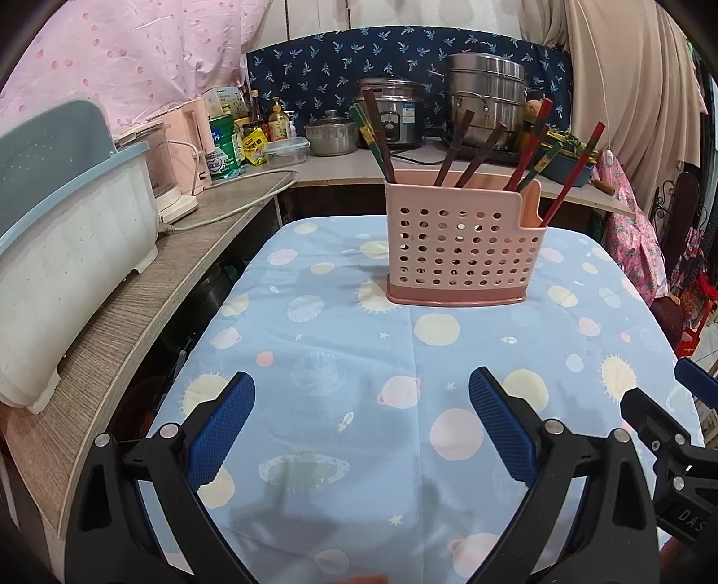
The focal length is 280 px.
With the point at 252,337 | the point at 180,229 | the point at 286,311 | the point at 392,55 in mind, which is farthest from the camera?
the point at 392,55

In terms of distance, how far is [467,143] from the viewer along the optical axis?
29.48 inches

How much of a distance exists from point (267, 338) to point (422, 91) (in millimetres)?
1145

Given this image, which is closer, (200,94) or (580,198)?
(580,198)

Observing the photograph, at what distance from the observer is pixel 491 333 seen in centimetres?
28.2

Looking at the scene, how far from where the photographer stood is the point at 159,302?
26.6 cm

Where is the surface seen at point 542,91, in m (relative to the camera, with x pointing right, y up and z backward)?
(0.765, 0.835, -0.730)

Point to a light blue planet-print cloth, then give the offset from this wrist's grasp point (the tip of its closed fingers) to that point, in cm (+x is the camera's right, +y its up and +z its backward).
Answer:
[359,360], offset (0.0, -3.5, -14.3)

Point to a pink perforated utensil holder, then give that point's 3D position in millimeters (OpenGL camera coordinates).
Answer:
[462, 252], at (110, 41, -278)

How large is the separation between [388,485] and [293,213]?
2.563ft

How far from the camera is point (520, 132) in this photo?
70.2 centimetres

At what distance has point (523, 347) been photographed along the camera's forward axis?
261 mm

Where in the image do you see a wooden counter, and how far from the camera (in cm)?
(135, 306), 26.3 cm

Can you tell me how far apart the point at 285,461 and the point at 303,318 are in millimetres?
171

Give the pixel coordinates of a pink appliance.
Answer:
(186,152)

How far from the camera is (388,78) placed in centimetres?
71.6

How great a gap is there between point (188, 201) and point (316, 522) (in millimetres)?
577

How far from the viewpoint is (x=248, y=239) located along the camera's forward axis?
631 mm

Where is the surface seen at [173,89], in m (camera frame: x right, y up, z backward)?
(-0.569, 0.617, -0.526)

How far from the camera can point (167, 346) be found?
48.9cm

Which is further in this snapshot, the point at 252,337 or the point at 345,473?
the point at 252,337
